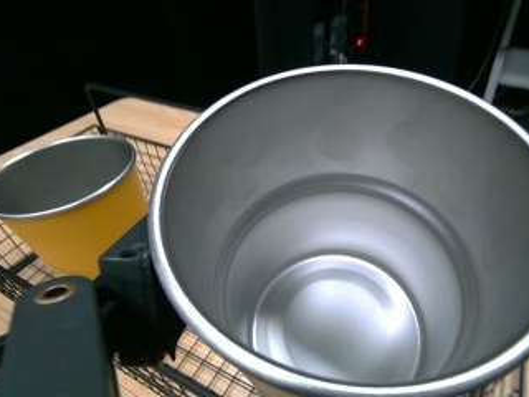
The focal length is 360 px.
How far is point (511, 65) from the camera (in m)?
1.427
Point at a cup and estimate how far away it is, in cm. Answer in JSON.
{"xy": [65, 194], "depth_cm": 25.6}
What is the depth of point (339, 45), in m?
1.682
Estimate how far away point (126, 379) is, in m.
0.231
